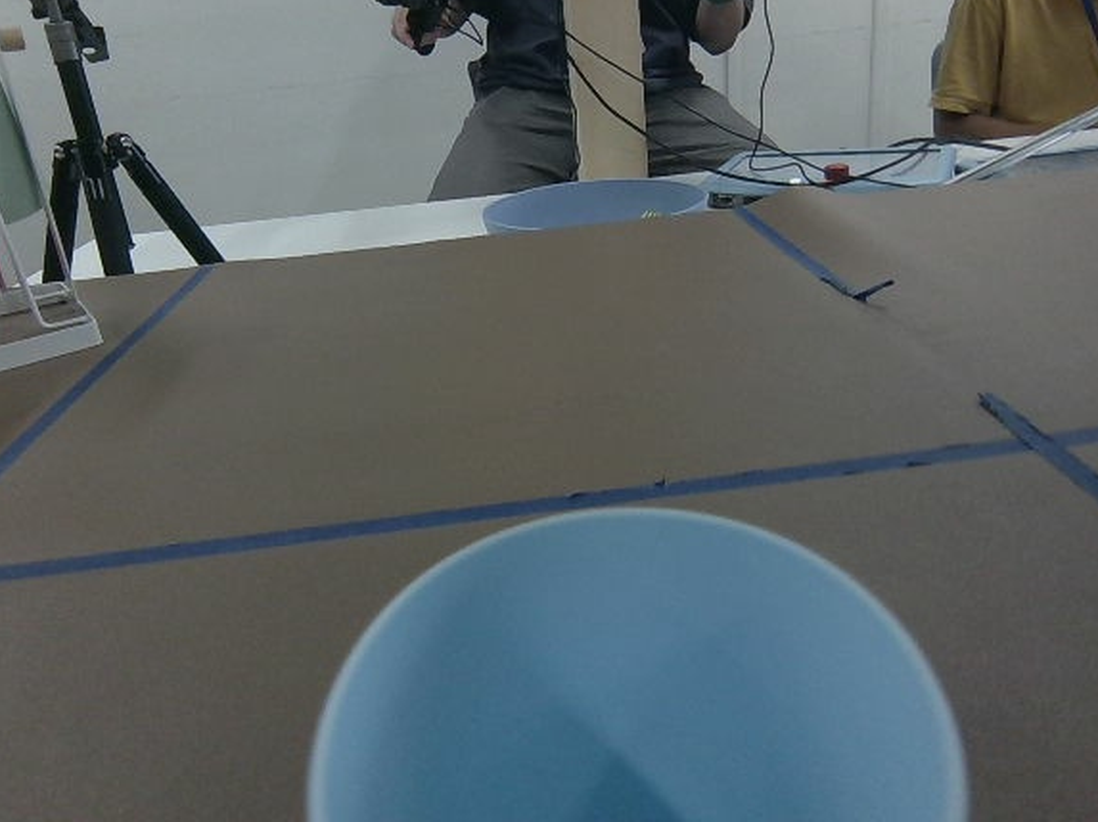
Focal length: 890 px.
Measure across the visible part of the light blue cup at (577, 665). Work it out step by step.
Physical span: about 7.7 cm
Opposite edges: (343, 665), (926, 665)
Span in the image = 926 - 343 = 583 px
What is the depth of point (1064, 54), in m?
1.610
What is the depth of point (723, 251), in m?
0.579
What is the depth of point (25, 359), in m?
0.497
